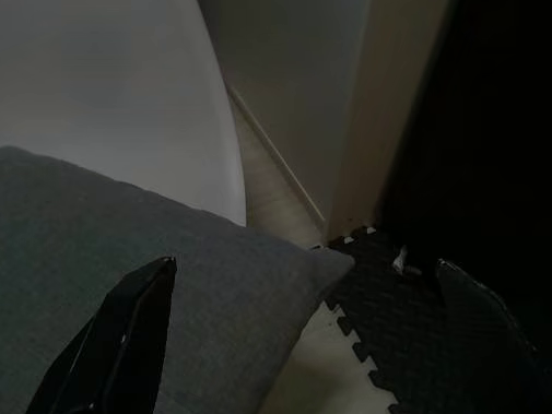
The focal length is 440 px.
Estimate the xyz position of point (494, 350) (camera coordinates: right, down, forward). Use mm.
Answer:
(42, 28, 85)

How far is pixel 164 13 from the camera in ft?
1.370

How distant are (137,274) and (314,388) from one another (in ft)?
2.367

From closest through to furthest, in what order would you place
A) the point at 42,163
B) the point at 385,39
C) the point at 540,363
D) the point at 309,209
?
the point at 540,363 → the point at 42,163 → the point at 385,39 → the point at 309,209

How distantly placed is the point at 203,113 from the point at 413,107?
1.199 ft

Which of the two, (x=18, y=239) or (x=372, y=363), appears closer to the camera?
(x=18, y=239)

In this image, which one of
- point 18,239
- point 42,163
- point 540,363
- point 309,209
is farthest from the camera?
point 309,209

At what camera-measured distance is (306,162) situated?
2.738 ft

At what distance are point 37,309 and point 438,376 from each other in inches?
25.68

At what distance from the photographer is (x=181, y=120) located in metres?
0.476

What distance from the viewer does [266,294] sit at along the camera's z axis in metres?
0.304

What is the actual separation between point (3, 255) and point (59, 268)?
49 mm

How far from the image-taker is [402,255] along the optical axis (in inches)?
31.87

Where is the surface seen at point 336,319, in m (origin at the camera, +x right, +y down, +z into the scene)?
(0.109, 0.204, 0.797)

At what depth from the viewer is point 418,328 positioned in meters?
0.767

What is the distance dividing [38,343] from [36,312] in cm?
2.1

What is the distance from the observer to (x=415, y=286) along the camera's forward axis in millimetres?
798

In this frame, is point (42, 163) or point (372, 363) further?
point (372, 363)

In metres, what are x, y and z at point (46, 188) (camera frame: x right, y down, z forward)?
(-0.193, -0.016, 0.368)

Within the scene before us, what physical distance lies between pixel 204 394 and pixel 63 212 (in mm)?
180

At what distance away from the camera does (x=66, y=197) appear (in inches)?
14.09

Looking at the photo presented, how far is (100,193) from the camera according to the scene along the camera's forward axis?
1.190ft

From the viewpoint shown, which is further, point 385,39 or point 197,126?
point 385,39
